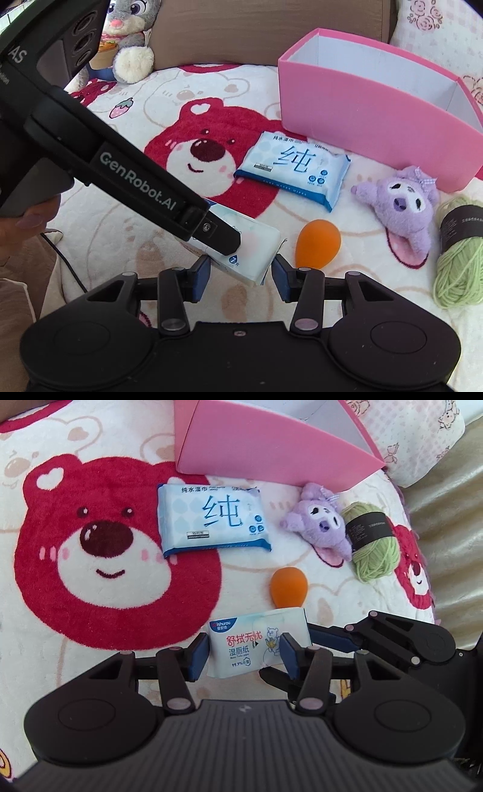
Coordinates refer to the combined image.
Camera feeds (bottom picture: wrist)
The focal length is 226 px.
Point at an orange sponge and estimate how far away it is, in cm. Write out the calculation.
Location: (289, 587)
Edge pixels: (269, 589), (308, 586)
Apparent span = sqrt((308 - 269)^2 + (589 - 586)^2) = 39 px
True span ≈ 4.2 cm
Depth = focal length * true span / apparent span = 226 * 4.2 / 39 = 24.3 cm
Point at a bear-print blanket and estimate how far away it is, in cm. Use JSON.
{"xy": [91, 611], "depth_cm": 16.4}
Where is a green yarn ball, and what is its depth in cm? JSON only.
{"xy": [375, 544], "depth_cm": 27.1}
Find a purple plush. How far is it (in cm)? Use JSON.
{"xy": [319, 530], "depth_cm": 26.6}
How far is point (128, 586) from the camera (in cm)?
18.5
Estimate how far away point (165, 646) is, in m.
0.184
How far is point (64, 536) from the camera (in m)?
0.165
